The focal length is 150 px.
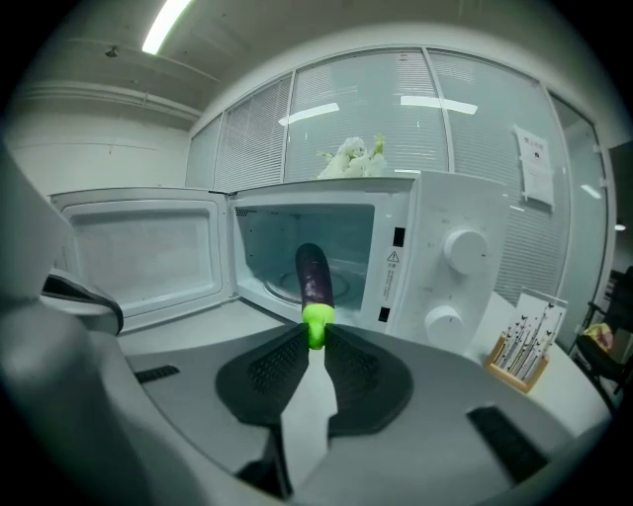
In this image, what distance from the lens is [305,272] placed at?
0.150m

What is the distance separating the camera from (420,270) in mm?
126

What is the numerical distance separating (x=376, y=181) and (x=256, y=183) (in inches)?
49.04

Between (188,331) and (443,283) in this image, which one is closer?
(443,283)

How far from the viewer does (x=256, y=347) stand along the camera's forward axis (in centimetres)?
6.4

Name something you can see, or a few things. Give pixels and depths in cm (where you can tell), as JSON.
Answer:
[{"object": "eggplant", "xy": [315, 275], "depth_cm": 14.6}, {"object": "glass turntable", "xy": [331, 288]}]

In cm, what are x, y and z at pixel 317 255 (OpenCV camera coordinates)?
(0.2, 0.5, 16.6)

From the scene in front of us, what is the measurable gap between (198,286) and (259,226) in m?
0.202

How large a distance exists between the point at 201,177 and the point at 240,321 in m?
2.242

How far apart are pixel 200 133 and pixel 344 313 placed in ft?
9.646

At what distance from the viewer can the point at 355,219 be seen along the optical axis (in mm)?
439

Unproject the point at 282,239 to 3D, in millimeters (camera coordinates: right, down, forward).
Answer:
(-110, -38, 477)

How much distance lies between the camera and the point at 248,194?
26.2 cm

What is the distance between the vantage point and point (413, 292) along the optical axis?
132 millimetres

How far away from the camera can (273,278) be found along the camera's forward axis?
1.237 ft

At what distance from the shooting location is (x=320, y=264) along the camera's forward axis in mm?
156

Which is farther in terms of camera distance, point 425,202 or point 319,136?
point 319,136

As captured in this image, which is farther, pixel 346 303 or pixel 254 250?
pixel 254 250
